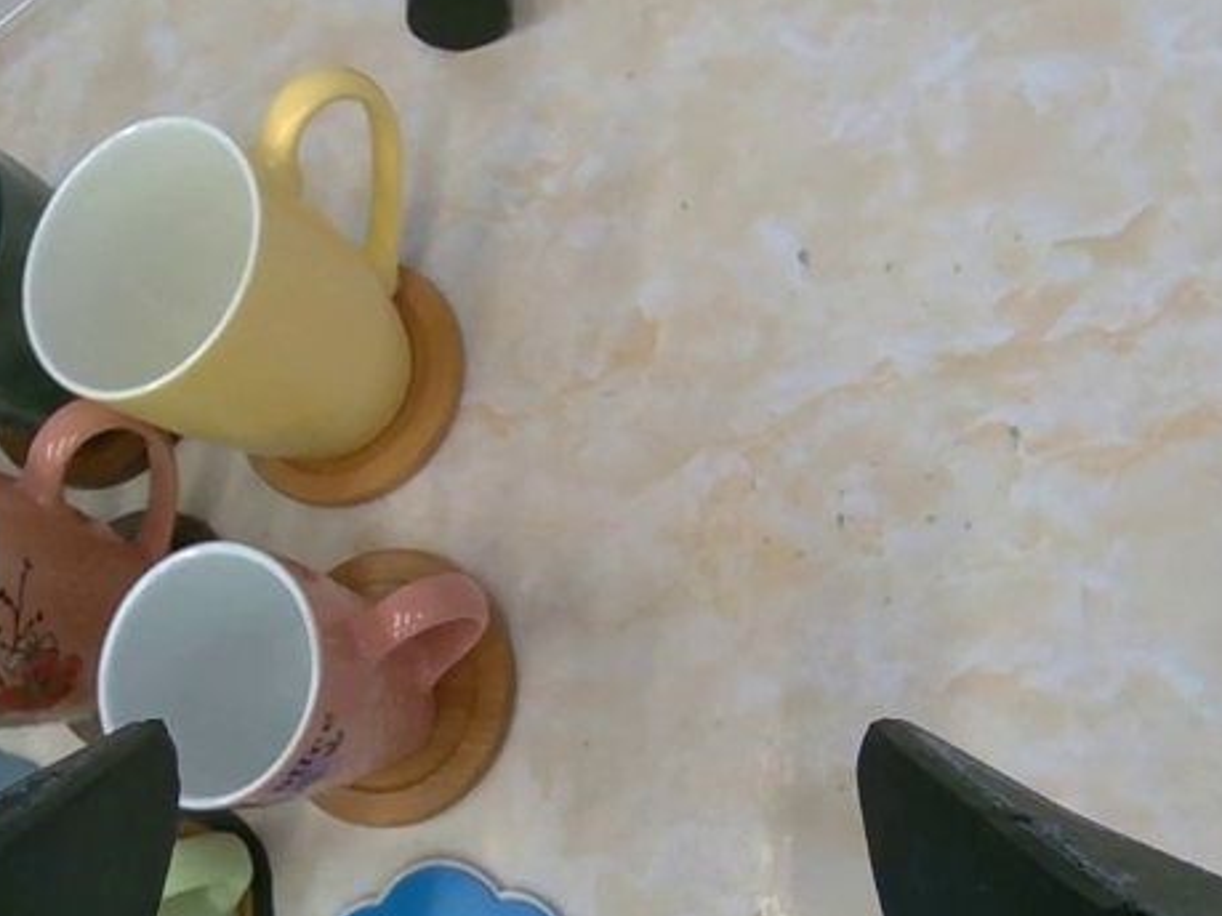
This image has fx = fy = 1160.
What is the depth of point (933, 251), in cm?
33.8
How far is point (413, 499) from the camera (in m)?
0.39
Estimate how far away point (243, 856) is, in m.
0.32
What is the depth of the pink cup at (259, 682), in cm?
32.5
